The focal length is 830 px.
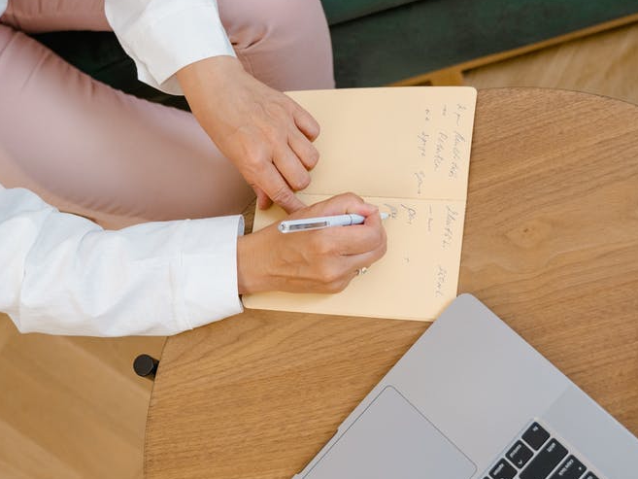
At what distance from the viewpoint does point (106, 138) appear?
39.0 inches

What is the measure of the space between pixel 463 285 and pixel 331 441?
18 centimetres

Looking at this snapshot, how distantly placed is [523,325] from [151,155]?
50 centimetres

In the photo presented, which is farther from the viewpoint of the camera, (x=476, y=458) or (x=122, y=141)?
(x=122, y=141)

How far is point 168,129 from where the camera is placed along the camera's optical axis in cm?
101

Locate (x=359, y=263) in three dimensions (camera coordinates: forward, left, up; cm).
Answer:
(74, -4, -2)

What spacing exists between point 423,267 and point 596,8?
710 mm

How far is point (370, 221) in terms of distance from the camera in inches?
29.0

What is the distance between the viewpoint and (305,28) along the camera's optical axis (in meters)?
1.00

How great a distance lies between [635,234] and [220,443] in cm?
41

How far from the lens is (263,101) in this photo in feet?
2.70

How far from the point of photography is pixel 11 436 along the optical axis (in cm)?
147

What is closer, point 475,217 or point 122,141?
point 475,217

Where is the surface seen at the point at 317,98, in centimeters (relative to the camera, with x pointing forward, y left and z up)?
(83, 0, 14)

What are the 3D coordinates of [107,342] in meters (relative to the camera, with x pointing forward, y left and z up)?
(1.47, 0.37, -0.18)

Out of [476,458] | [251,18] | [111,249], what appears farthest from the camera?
[251,18]

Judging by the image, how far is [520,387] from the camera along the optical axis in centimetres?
69

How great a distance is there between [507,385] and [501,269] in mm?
105

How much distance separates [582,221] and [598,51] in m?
0.75

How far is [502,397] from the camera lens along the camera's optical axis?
0.69 meters

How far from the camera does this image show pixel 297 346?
30.2 inches

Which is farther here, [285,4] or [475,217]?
[285,4]

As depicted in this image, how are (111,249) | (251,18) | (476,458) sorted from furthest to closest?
(251,18) → (111,249) → (476,458)
